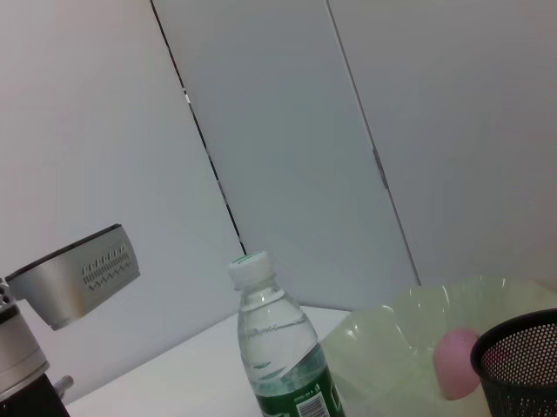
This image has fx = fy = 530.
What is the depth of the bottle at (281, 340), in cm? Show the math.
Physical size ≈ 5.8 cm
Edges: (241, 356), (314, 329)
Size in the image = √((314 - 241)² + (356 - 329)²) = 78 px
Distance = focal length · physical size / size in the image = 530 · 5.8 / 78 = 39.4 cm
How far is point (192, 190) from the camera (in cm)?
90.2
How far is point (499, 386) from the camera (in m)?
0.261
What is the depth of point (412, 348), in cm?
52.1
